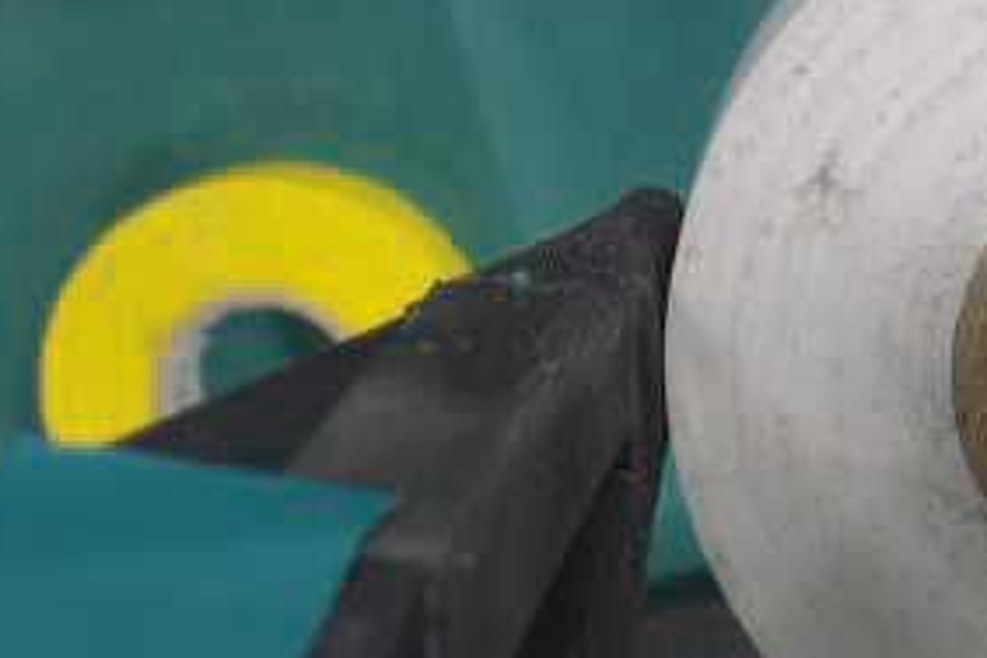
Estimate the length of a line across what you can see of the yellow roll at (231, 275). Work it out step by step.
Real span: about 6.8 cm
Edge pixels: (39, 361), (403, 199)
Span in pixels = sqrt((403 - 39)^2 + (361 - 199)^2) = 398 px
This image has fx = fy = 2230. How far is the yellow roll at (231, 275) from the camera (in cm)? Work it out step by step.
Depth = focal length * real span / span in pixels = 2230 * 6.8 / 398 = 38.1 cm
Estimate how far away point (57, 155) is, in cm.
39.6
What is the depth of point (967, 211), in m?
0.144
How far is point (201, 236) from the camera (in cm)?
38.0
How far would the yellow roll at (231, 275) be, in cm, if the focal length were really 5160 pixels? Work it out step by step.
Depth = focal length * real span / span in pixels = 5160 * 6.8 / 398 = 88.2 cm
